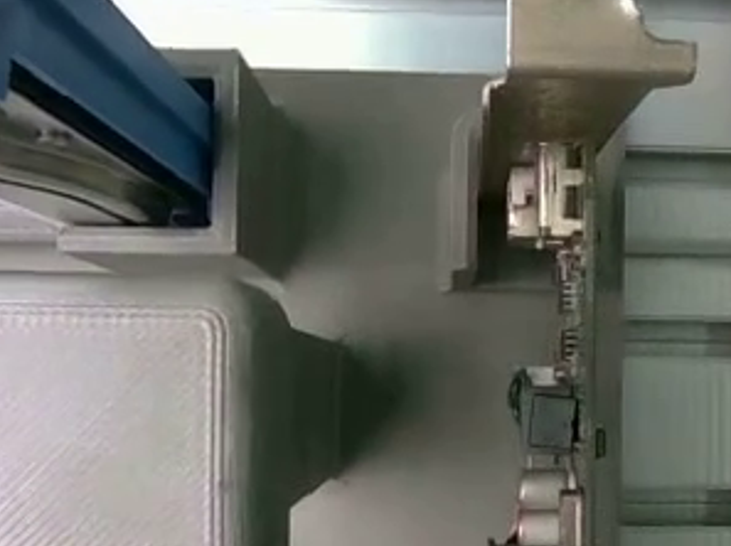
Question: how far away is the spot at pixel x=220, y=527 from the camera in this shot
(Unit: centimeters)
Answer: approx. 8.0 centimeters

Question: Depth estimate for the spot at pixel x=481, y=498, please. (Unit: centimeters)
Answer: approx. 21.3 centimeters

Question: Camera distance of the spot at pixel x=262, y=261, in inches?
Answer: approx. 7.9 inches

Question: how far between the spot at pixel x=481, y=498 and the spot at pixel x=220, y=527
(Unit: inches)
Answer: approx. 5.6 inches

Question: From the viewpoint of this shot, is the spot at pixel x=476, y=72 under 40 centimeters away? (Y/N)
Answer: Y

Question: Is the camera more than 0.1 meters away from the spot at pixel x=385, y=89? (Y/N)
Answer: Y

